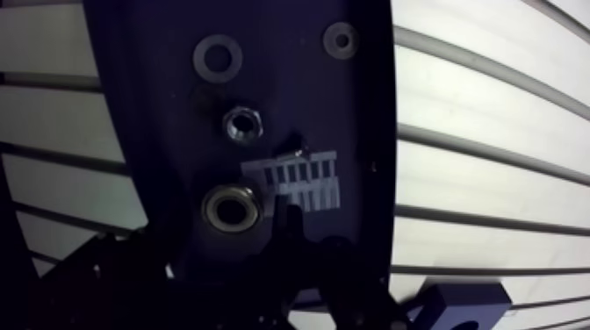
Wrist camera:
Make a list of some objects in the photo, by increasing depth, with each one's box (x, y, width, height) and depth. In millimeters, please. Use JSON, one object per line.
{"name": "metal washer", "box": [323, 22, 36, 38], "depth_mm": 143}
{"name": "metal washer", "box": [193, 34, 50, 49], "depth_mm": 143}
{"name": "dark blue tray", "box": [84, 0, 312, 282], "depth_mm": 153}
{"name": "metal hex nut", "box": [223, 106, 40, 40], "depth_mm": 160}
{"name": "metal washer", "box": [201, 185, 62, 48], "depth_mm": 172}
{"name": "dark blue block", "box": [403, 283, 109, 47], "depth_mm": 222}

